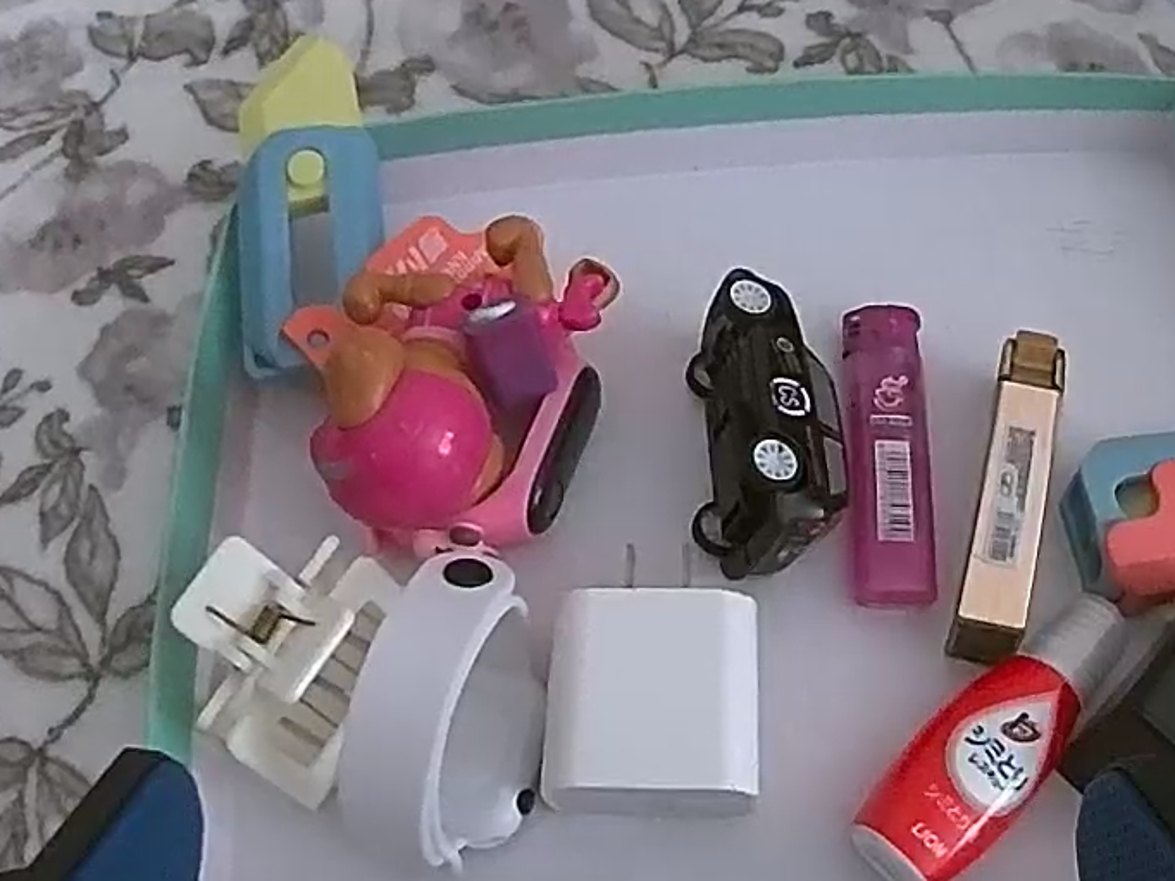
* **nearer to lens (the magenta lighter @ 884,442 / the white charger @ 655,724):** white charger
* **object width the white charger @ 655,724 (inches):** 1.6
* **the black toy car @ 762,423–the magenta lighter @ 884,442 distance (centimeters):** 3.7
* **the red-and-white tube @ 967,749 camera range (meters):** 0.198
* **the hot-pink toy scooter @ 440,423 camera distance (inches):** 8.4
